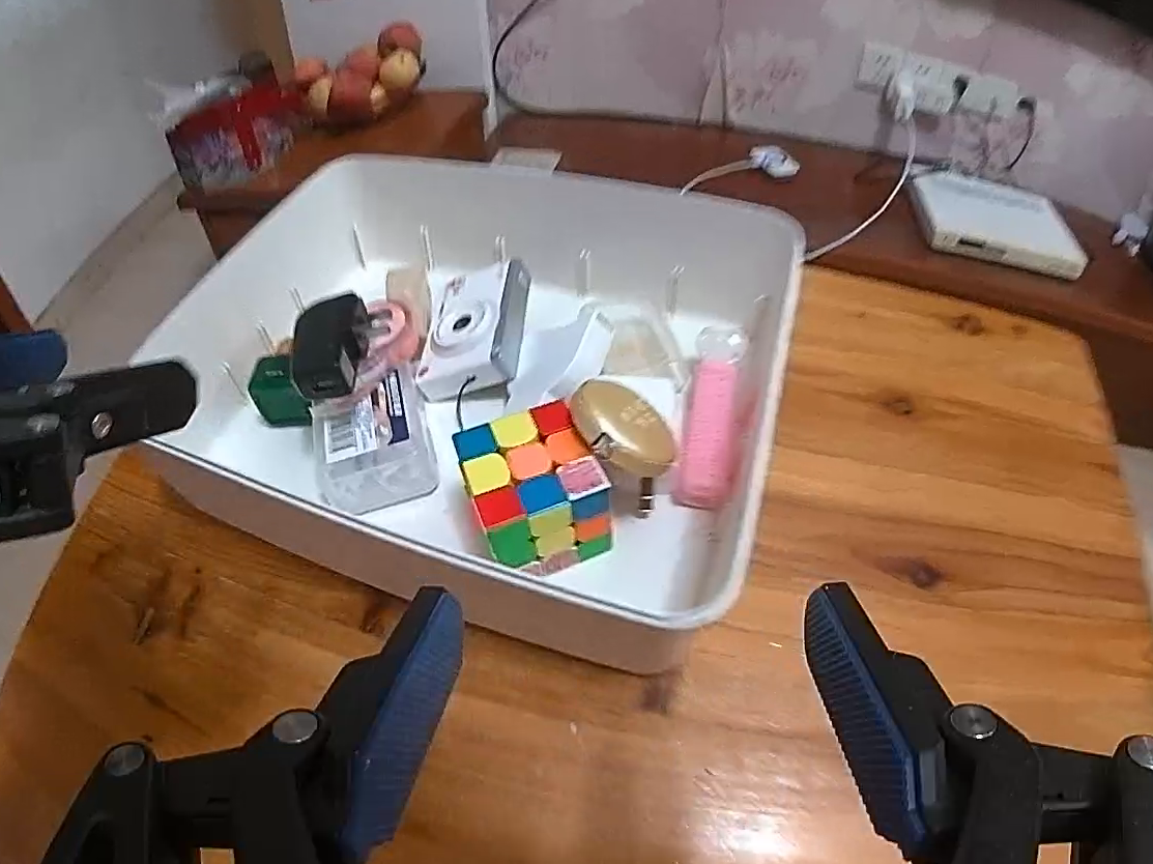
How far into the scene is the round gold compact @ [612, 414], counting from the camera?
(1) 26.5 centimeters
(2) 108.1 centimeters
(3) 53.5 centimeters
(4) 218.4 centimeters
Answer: 1
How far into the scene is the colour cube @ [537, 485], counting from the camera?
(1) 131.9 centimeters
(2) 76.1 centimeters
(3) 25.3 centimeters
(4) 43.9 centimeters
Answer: 3
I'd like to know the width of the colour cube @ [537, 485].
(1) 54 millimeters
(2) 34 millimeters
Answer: 1
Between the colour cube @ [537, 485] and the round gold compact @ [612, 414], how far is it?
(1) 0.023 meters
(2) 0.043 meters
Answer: 2
